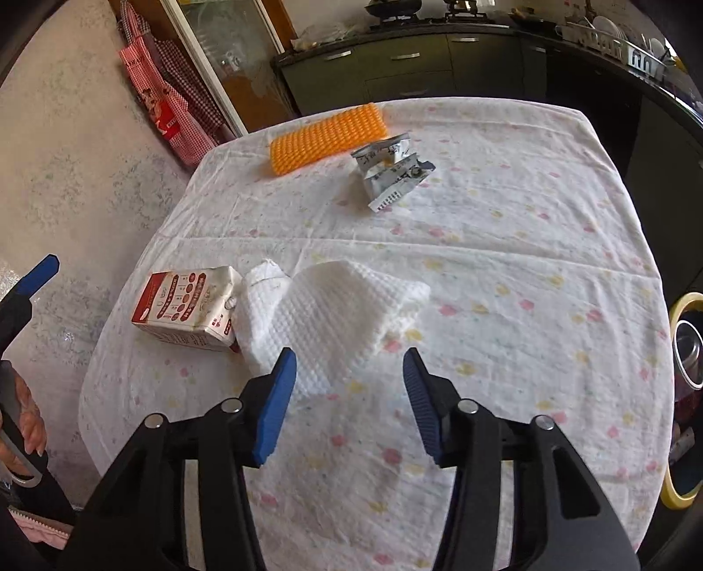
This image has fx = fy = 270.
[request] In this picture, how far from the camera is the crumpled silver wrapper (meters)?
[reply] approx. 0.194 m
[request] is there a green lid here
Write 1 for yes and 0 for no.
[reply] 0
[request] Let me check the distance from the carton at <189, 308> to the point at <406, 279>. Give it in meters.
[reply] approx. 0.151 m
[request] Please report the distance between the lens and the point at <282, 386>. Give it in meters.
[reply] approx. 0.097 m
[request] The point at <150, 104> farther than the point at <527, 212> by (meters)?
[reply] approx. 0.478 m
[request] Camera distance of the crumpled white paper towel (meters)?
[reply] approx. 0.146 m
